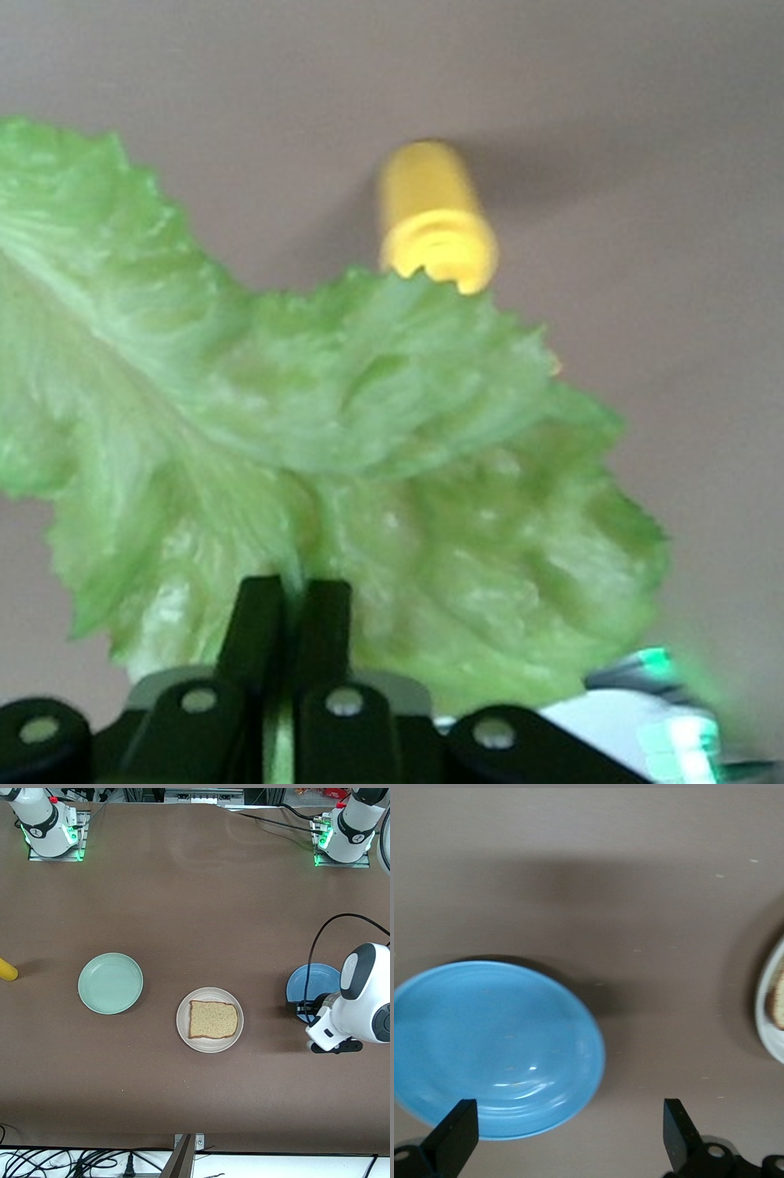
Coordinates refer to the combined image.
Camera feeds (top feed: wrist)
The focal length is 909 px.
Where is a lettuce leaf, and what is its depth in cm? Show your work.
Location: (235, 431)
Edges: (128, 662), (286, 292)
Span in pixels = √((286 − 128)² + (662 − 292)²) = 402 px
True span ≈ 7.2 cm
Depth = focal length × true span ÷ span in pixels = 909 × 7.2 ÷ 402 = 16.3 cm
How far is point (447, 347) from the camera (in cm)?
15.6
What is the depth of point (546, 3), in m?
0.505
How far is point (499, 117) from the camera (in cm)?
53.2
